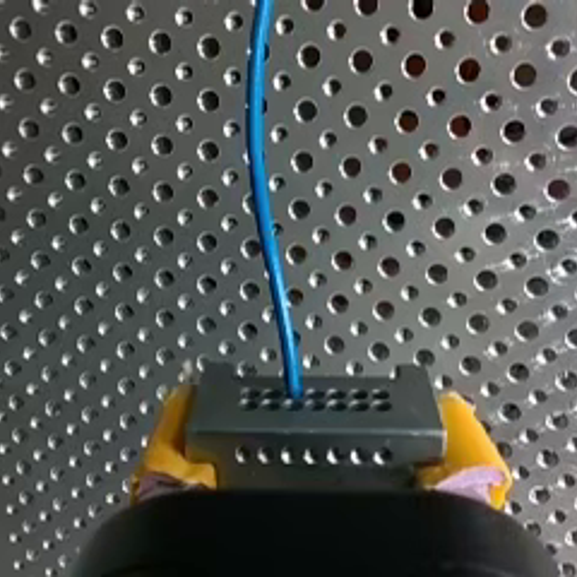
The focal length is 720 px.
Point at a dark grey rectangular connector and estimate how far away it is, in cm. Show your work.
Location: (347, 438)
Edges: (188, 425), (441, 428)
Span in pixels = sqrt((441 - 188)**2 + (428 - 425)**2) = 253 px
Real span ~ 3.9 cm
Distance = focal length * real span / span in pixels = 720 * 3.9 / 253 = 11.1 cm
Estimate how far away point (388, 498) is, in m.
0.083
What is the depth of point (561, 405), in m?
0.315
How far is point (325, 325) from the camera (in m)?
0.322
